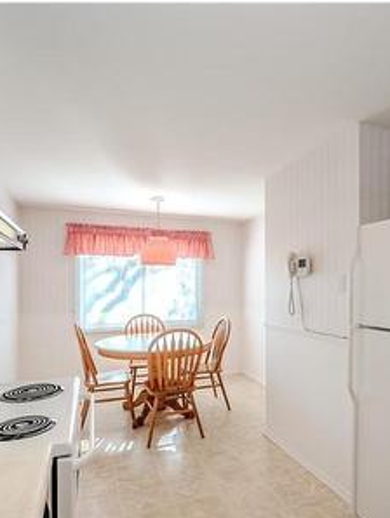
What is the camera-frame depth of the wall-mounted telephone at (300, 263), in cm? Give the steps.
Edges: (300, 253), (300, 277)
Real size across the view ≈ 17.0 cm
Size in the image = 277 - 253 = 24 px
Focal length ≈ 370 px
Depth = focal length · real size / size in the image = 370 · 17.0 / 24 = 262.1 cm
